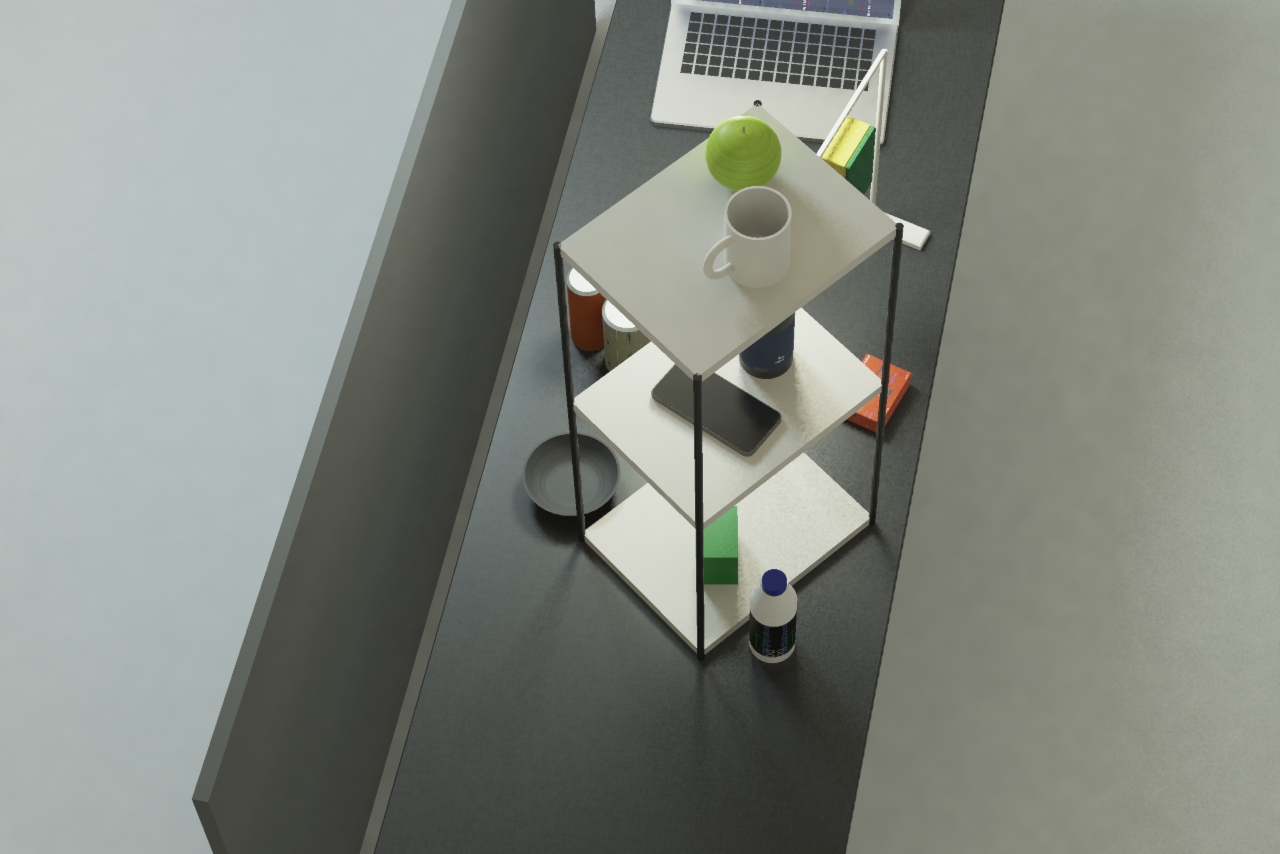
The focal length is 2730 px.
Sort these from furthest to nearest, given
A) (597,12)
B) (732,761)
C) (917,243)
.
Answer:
(597,12) > (917,243) > (732,761)

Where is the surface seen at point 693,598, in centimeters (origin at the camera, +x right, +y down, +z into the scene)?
(6.6, 21.2, 337.0)

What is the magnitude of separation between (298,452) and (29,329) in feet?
1.71

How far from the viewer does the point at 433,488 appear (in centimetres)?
408.3

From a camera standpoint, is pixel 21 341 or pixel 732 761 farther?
pixel 21 341

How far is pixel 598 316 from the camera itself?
3.52 meters

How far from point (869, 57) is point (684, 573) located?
2.838 feet

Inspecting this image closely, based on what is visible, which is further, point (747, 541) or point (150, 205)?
point (150, 205)

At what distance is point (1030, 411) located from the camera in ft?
14.34

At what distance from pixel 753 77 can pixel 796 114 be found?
0.288ft

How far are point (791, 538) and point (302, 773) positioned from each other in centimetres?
71.7

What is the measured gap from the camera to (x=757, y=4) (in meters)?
3.87

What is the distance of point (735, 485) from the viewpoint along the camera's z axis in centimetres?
309.8

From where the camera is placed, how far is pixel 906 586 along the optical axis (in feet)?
13.81

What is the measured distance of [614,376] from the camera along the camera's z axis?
3.18 meters

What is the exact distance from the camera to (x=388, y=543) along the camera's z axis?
384.0 centimetres

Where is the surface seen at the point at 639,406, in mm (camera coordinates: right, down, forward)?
(-1, -24, 3157)
